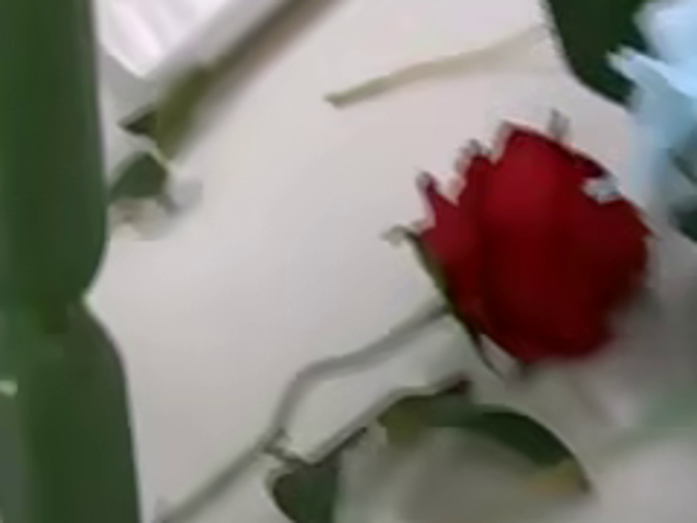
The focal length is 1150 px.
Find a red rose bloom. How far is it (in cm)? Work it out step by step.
Position in the image: (535, 248)
Opposite edges: (485, 153), (596, 350)
Size in pixels = √((596 − 485)² + (350 − 153)²) = 226 px
Real size ≈ 7.3 cm
Depth = focal length × real size ÷ size in pixels = 1150 × 7.3 ÷ 226 = 37.1 cm
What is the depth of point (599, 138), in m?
0.440
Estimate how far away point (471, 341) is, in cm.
42.0
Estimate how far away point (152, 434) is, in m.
0.527
